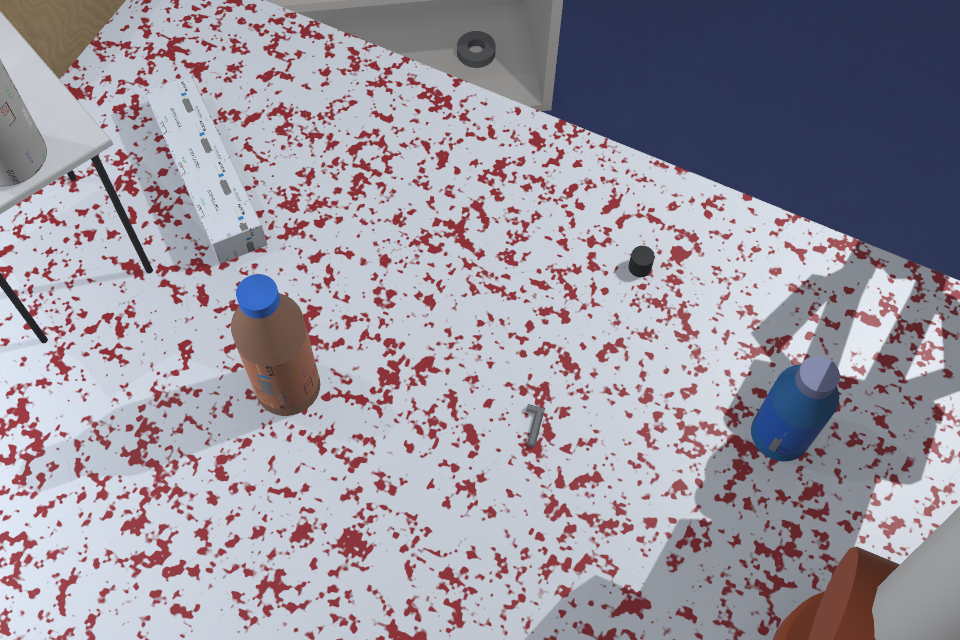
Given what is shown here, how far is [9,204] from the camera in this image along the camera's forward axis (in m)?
0.83

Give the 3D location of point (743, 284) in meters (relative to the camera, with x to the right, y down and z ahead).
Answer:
(0.236, -0.032, 1.042)

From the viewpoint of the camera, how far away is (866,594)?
0.74 m

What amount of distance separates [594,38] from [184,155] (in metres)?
1.30

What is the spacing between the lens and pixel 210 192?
1.04 m

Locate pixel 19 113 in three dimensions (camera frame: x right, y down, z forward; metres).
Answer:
(-0.315, -0.141, 0.795)

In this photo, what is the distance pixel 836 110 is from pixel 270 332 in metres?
1.55

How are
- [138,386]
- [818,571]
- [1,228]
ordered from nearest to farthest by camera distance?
1. [818,571]
2. [138,386]
3. [1,228]

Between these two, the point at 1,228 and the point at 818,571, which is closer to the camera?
the point at 818,571

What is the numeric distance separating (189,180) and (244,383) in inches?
7.70

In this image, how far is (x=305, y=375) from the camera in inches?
36.78

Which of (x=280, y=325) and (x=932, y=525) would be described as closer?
(x=280, y=325)

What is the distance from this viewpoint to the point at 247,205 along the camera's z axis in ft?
3.38

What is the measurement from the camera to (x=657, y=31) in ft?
7.25

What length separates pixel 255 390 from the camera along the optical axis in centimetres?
95.4

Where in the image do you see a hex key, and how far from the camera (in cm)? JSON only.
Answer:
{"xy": [535, 423], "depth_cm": 97.1}

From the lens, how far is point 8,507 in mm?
939

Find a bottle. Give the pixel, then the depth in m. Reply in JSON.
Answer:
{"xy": [796, 409], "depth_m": 0.887}

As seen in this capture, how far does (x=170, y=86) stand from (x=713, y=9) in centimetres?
141.7
